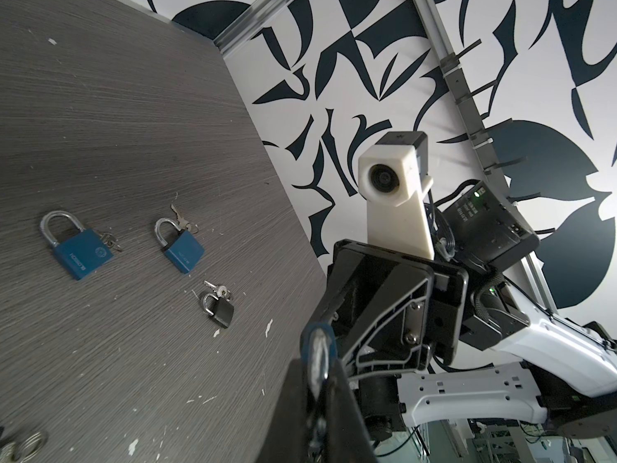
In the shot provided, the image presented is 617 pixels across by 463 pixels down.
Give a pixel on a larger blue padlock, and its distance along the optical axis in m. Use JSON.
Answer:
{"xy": [80, 249], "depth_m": 0.268}

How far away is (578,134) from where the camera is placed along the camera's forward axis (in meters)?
0.536

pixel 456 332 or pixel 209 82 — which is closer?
pixel 456 332

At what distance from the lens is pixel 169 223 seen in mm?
378

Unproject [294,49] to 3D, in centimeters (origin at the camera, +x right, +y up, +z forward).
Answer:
(-3.5, 42.1, 66.9)

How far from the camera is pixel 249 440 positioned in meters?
0.374

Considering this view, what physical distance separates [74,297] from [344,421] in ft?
0.982

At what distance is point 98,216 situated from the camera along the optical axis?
11.99 inches

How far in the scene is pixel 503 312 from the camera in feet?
0.906

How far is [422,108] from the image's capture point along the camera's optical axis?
614 millimetres

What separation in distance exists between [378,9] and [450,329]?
2.164 feet

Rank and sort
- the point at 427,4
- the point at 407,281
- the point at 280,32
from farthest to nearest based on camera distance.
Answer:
the point at 280,32
the point at 427,4
the point at 407,281

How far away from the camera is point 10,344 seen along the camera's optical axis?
0.727ft

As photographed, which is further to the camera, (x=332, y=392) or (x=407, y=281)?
(x=407, y=281)

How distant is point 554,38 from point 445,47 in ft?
0.643

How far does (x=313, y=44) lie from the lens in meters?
0.651

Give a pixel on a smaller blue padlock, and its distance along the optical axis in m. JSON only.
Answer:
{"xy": [181, 249], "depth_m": 0.364}

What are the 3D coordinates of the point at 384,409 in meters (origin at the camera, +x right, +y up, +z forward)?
(0.119, -0.258, 0.441)

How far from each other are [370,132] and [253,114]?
32.2cm
